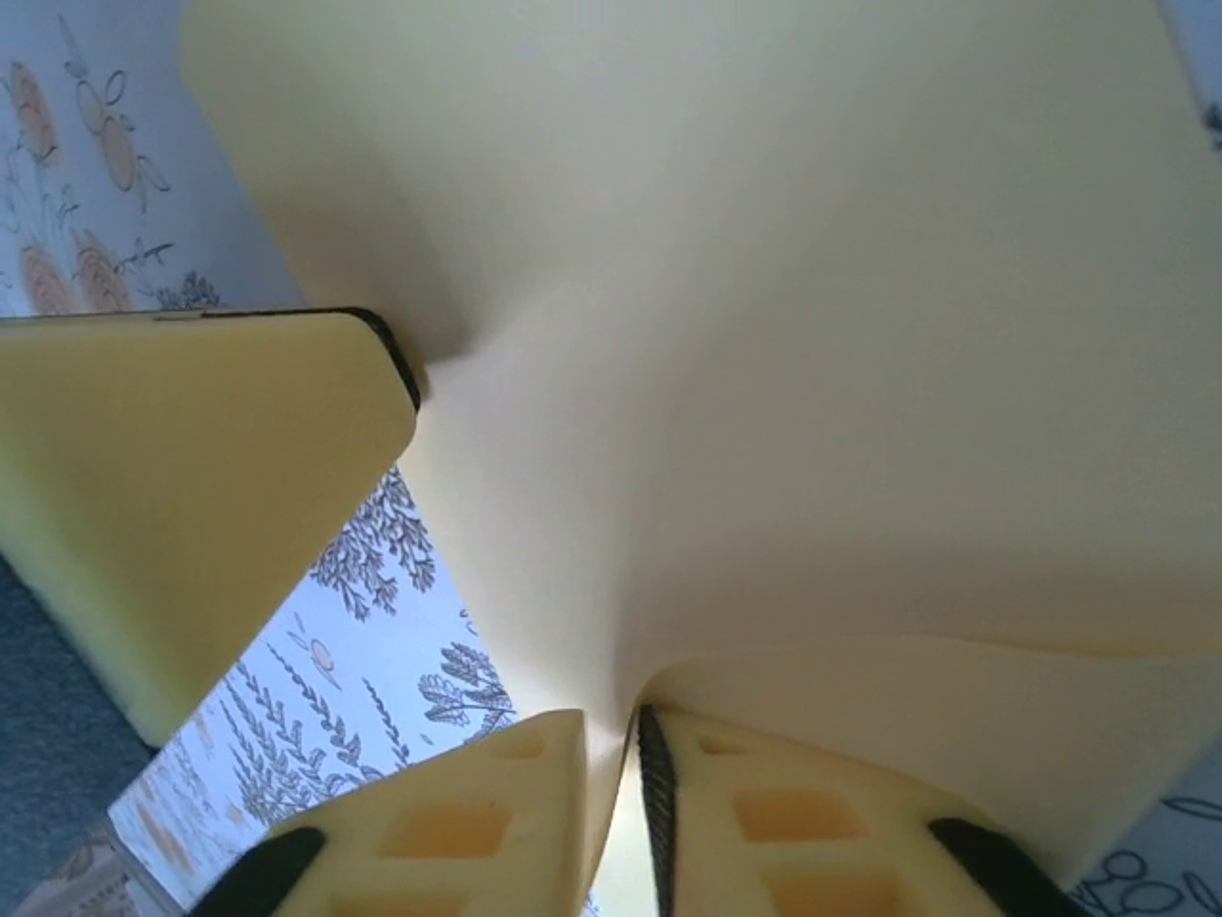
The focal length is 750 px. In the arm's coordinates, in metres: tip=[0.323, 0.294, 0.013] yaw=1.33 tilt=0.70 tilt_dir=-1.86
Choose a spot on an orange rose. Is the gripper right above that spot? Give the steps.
Orange rose: pixel (48, 291)
Where the gripper would land: (637, 731)
Offset right in the image ≈ -0.185 m
Offset up in the image ≈ 0.037 m
Image right, in the arm's axes = (cos(yaw), sin(yaw)) = (cos(1.33), sin(1.33)) = (0.238, 0.971)
Image up, in the arm's axes = (-sin(yaw), cos(yaw)) = (-0.971, 0.238)
Move = offset right * image right + offset up * image up = -0.185 * (0.238, 0.971) + 0.037 * (-0.971, 0.238) = (-0.080, -0.171) m
Goal = tip + move = (0.323, 0.294) + (-0.080, -0.171) = (0.243, 0.123) m
Length of the move = sqrt((-0.080)^2 + (-0.171)^2) = 0.189 m
Lined up (within 0.02 m)? 0.189 >= 0.02, so no
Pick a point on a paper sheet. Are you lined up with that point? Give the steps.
Paper sheet: pixel (812, 316)
Where the gripper would land: (637, 731)
Offset right in the image ≈ 0.019 m
Offset up in the image ≈ 0.055 m
Image right, in the arm's axes = (cos(yaw), sin(yaw)) = (cos(1.33), sin(1.33)) = (0.238, 0.971)
Image up, in the arm's axes = (-sin(yaw), cos(yaw)) = (-0.971, 0.238)
Move = offset right * image right + offset up * image up = 0.019 * (0.238, 0.971) + 0.055 * (-0.971, 0.238) = (-0.049, 0.032) m
Goal = tip + move = (0.323, 0.294) + (-0.049, 0.032) = (0.274, 0.326) m
Length of the move = sqrt((-0.049)^2 + 0.032^2) = 0.059 m
Lined up (within 0.02 m)? 0.059 >= 0.02, so no
